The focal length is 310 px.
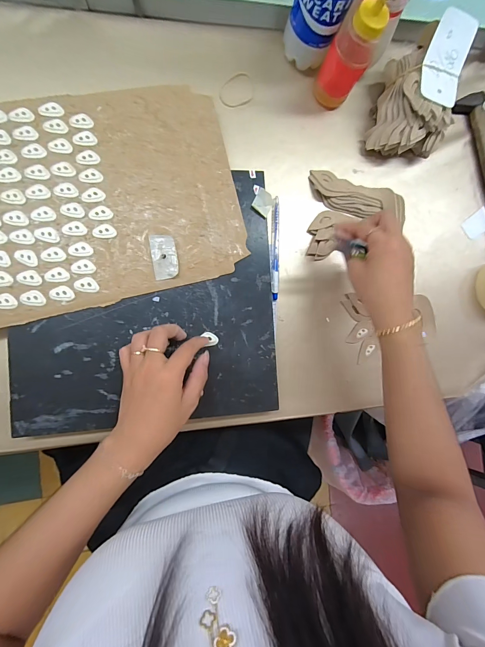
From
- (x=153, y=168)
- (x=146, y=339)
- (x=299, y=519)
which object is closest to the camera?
(x=299, y=519)

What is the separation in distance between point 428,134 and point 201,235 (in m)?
0.338

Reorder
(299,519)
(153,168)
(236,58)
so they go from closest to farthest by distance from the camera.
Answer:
(299,519)
(153,168)
(236,58)

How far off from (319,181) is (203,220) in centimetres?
17.2

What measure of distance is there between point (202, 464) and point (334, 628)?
9.70 inches

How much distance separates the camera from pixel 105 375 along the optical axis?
35.7 centimetres

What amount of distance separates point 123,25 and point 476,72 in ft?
1.724

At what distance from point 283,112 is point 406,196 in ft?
0.699

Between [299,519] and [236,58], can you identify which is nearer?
[299,519]

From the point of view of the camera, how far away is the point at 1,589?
0.257m

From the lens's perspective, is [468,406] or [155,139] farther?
[468,406]

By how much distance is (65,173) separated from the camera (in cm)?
35.0

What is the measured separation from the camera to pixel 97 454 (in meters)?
0.304

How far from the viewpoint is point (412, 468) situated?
1.130 feet

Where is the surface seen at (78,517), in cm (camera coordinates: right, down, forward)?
(-15.4, 18.2, 29.0)

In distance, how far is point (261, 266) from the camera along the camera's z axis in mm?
390

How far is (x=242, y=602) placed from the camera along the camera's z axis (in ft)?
0.635

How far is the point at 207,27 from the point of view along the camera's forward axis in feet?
1.338

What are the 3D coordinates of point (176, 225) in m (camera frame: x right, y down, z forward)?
(-0.079, -0.117, 0.368)

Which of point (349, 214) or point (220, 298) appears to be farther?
point (349, 214)

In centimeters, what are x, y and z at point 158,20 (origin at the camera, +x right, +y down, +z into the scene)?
(-10.8, -38.9, 39.8)

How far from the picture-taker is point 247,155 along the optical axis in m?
0.411

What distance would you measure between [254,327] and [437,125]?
357mm
